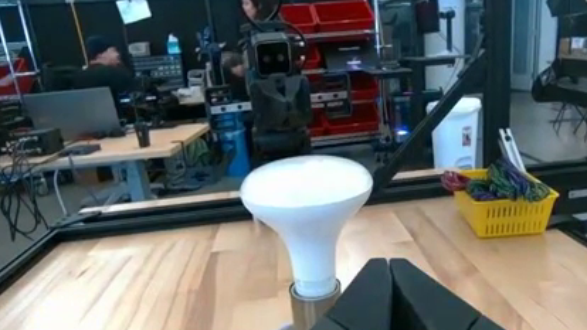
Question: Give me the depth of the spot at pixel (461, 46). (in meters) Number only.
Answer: 4.332

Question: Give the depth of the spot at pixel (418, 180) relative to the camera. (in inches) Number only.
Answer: 32.0

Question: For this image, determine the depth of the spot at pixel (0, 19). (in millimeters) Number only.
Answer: 4676

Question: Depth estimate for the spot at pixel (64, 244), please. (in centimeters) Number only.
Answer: 75.4

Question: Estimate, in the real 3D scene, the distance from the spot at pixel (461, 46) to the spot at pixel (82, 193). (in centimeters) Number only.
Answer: 346.2

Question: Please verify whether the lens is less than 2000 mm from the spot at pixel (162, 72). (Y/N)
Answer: N

